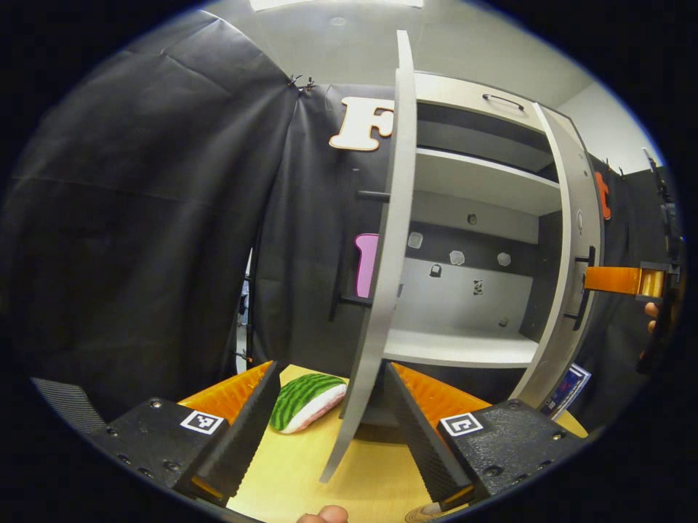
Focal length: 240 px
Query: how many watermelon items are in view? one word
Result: One
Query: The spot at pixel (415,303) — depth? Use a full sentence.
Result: The spot at pixel (415,303) is at a depth of 0.645 m.
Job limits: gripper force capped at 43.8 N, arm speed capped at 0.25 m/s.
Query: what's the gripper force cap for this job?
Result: The gripper force is capped at 43.8 N.
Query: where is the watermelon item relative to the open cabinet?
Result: It's on the light wood surface, next to the cabinet's open left door.
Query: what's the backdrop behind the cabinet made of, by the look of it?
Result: Black fabric or sheeting
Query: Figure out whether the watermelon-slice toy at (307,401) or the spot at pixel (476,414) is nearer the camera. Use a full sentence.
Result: When the spot at pixel (476,414) and the watermelon-slice toy at (307,401) are compared by distance to the camera, the closer is the spot at pixel (476,414).
